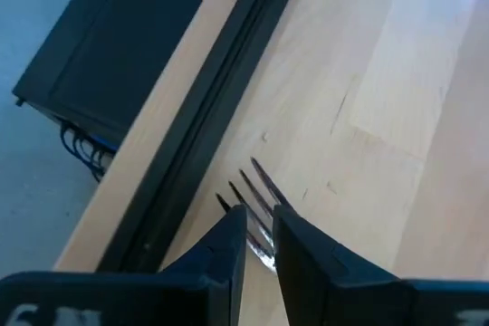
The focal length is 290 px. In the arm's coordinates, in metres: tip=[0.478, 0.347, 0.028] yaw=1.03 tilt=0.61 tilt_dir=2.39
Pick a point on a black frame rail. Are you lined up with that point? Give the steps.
Black frame rail: at (201, 118)
Spot straight below the gripper: (246, 221)
Error right in the image ≈ -0.022 m
Error up in the image ≈ 0.038 m
Image right, in the arm's axes = (cos(yaw), sin(yaw)) = (cos(1.03), sin(1.03)) = (0.515, 0.857)
Image up, in the arm's axes = (-sin(yaw), cos(yaw)) = (-0.857, 0.515)
Move = error right × image right + error up × image up = -0.022 × (0.515, 0.857) + 0.038 × (-0.857, 0.515) = (-0.044, 0.001) m
Goal = tip + move = (0.478, 0.347) + (-0.044, 0.001) = (0.434, 0.348) m
Length of the move = √((-0.044)² + 0.001²) = 0.044 m
Lined up (within 0.02 m)? 0.044 ≥ 0.02, so no
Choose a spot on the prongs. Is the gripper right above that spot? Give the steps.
Prongs: at (250, 185)
Spot straight below the gripper: (246, 221)
Error right in the image ≈ 0.001 m
Error up in the image ≈ 0.016 m
Image right, in the arm's axes = (cos(yaw), sin(yaw)) = (cos(1.03), sin(1.03)) = (0.515, 0.857)
Image up, in the arm's axes = (-sin(yaw), cos(yaw)) = (-0.857, 0.515)
Move = error right × image right + error up × image up = 0.001 × (0.515, 0.857) + 0.016 × (-0.857, 0.515) = (-0.013, 0.009) m
Goal = tip + move = (0.478, 0.347) + (-0.013, 0.009) = (0.465, 0.356) m
Length of the move = √((-0.013)² + 0.009²) = 0.016 m
Lined up (within 0.02 m)? 0.016 < 0.02, so yes
